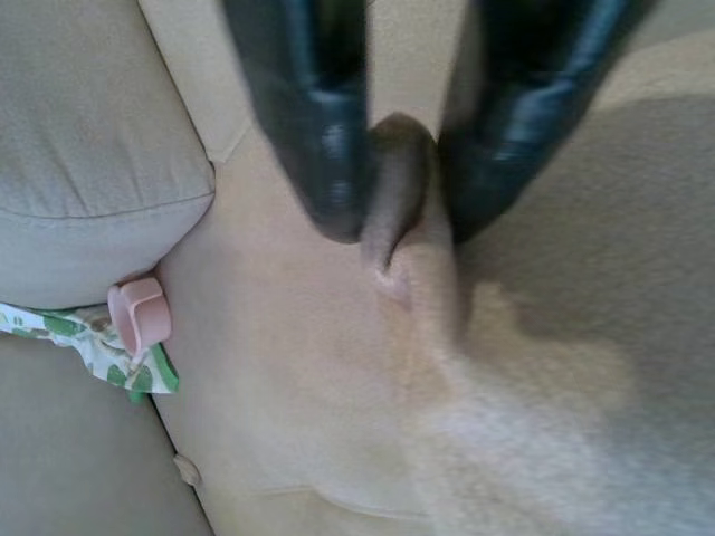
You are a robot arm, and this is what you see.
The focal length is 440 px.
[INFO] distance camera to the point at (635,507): 7.4 cm
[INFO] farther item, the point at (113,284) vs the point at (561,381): the point at (113,284)
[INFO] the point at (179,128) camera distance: 33.4 cm
